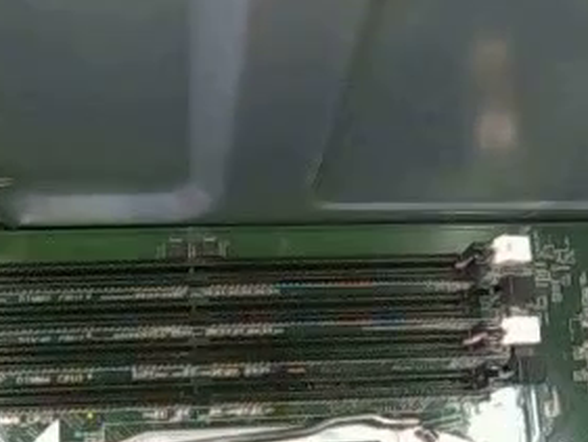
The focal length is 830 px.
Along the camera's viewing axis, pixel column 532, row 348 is 205 millimetres out.
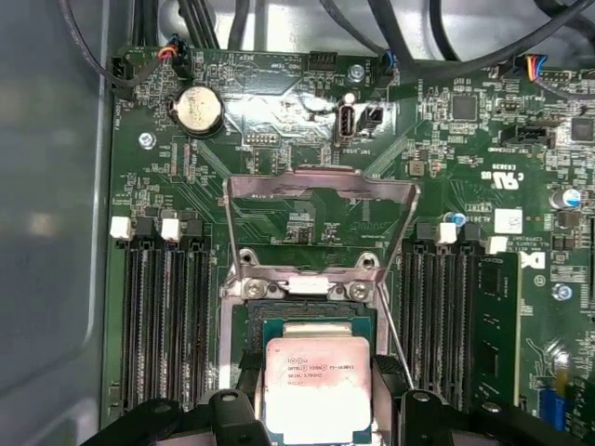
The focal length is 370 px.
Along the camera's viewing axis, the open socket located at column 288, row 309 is 163 millimetres out.
